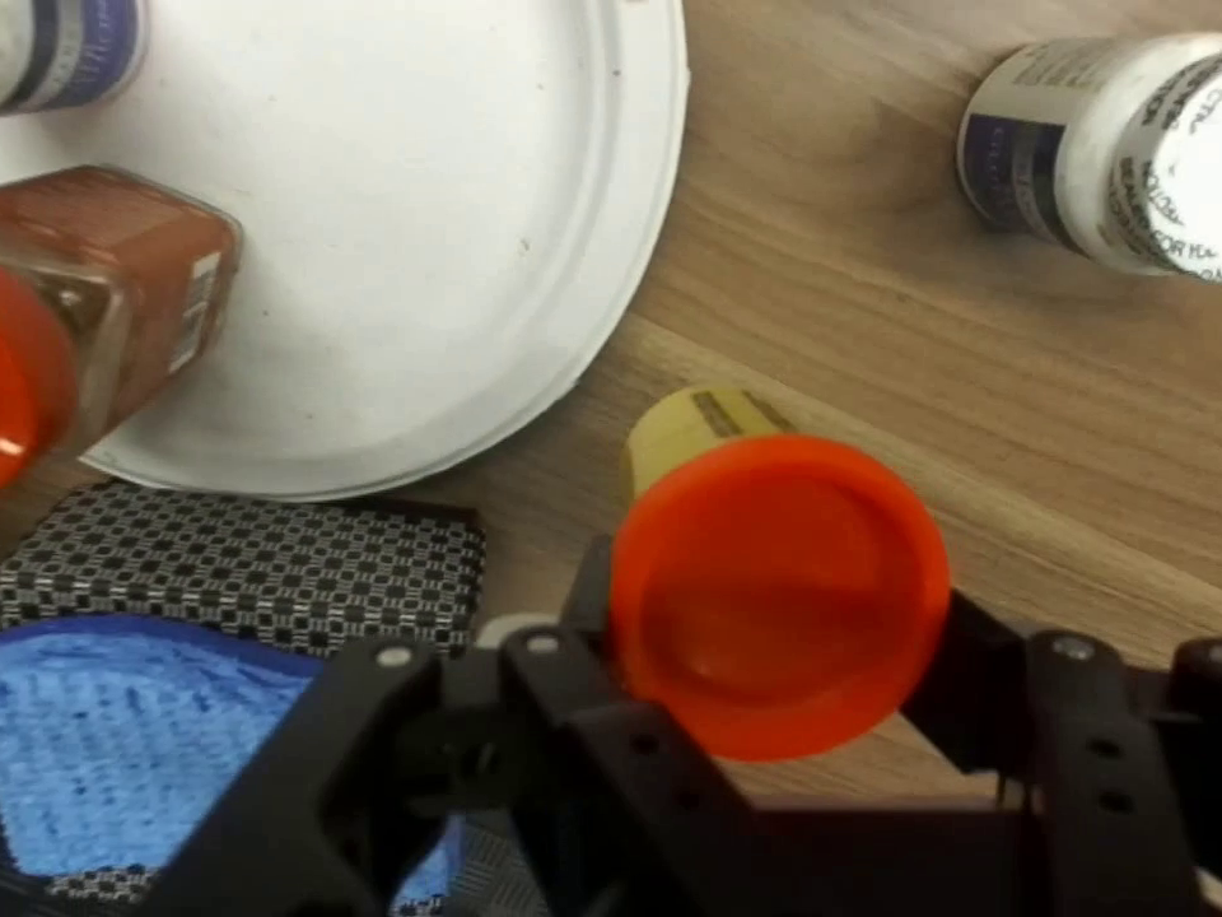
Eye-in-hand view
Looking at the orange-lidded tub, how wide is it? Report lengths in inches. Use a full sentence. A gripper closing on the orange-lidded tub needs an opening of about 2.0 inches.
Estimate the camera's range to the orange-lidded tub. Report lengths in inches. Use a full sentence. Seen from the camera, the orange-lidded tub lies at a depth of 5.5 inches.
